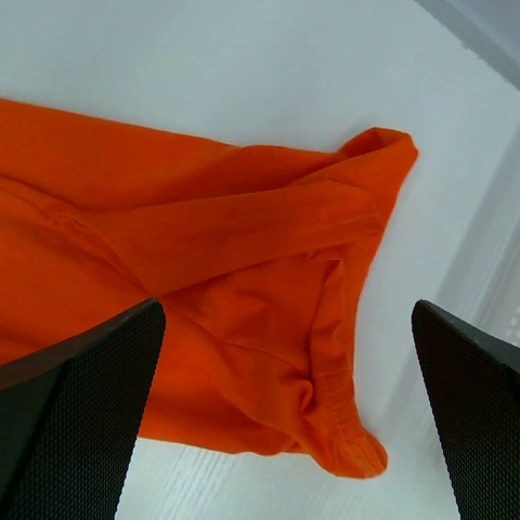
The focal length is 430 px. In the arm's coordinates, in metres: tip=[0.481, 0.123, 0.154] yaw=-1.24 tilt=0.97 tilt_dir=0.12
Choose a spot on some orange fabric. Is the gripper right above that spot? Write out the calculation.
Orange fabric: pixel (80, 217)
Spot straight below the gripper: (233, 300)
Offset right in the picture ~ -0.089 m
Offset up in the picture ~ 0.048 m
Picture right, in the arm's axes = (cos(yaw), sin(yaw)) = (cos(-1.24), sin(-1.24)) = (0.325, -0.946)
Picture up, in the arm's axes = (-sin(yaw), cos(yaw)) = (0.946, 0.325)
Move = offset right * picture right + offset up * picture up = -0.089 * (0.325, -0.946) + 0.048 * (0.946, 0.325) = (0.016, 0.100) m
New position = tip + move = (0.481, 0.123) + (0.016, 0.100) = (0.497, 0.223) m
Distance to move = sqrt(0.016**2 + 0.100**2) = 0.101 m
Lined up (within 0.02 m)? 0.101 >= 0.02, so no
